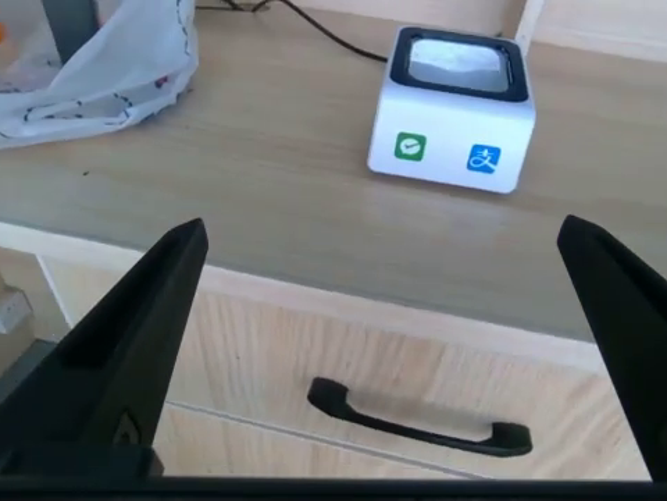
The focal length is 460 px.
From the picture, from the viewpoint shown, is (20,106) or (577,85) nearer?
(20,106)

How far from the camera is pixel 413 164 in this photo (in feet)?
0.83

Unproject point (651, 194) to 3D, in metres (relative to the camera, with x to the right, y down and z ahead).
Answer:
(0.194, -0.034, 0.266)

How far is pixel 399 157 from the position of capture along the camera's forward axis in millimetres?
252

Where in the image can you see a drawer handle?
(412, 430)

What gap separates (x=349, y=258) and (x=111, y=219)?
112mm

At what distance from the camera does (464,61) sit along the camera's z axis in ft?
0.96

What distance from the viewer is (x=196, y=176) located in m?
0.24

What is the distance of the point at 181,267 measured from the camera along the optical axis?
10.2cm

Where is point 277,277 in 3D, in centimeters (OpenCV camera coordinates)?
(-2.3, 1.2, 19.4)

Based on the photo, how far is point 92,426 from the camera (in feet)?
0.21

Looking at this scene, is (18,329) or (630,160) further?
(18,329)

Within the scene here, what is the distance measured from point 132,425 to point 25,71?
0.32 m

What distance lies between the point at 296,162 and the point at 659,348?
206 mm

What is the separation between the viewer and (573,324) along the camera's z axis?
187 millimetres

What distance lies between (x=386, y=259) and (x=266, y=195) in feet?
0.24

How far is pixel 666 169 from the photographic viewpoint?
0.957 feet

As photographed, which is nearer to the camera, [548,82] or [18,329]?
[548,82]
